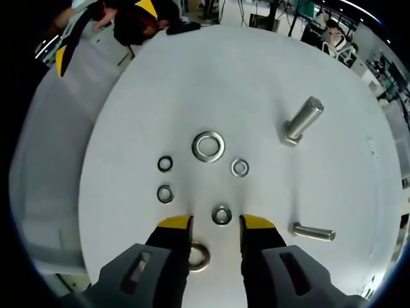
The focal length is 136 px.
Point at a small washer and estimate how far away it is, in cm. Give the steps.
Location: (222, 215)
Edges: (211, 215), (231, 215)
Span in the image = 231 - 211 = 20 px
Real span: about 1.9 cm
Depth = focal length * real span / span in the image = 136 * 1.9 / 20 = 12.9 cm
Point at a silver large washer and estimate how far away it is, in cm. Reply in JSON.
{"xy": [208, 146], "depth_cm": 15.0}
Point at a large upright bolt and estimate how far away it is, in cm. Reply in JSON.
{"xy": [301, 122], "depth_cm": 11.4}
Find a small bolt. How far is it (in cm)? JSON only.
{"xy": [313, 232], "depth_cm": 8.4}
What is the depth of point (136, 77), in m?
0.205
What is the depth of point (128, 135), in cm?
15.9
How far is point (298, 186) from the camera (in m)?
0.132
